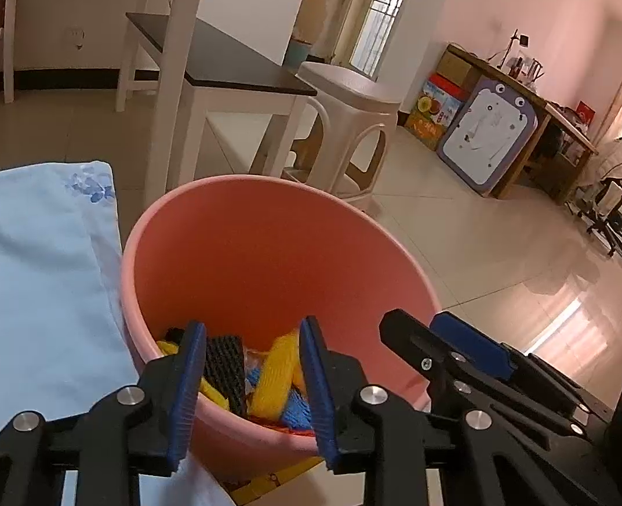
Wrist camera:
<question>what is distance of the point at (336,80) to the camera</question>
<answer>0.912 m</answer>
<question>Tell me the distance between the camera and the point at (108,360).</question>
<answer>0.164 m</answer>
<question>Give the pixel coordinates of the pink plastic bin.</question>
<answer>(280,255)</answer>
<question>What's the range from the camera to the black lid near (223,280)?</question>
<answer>not in this picture</answer>
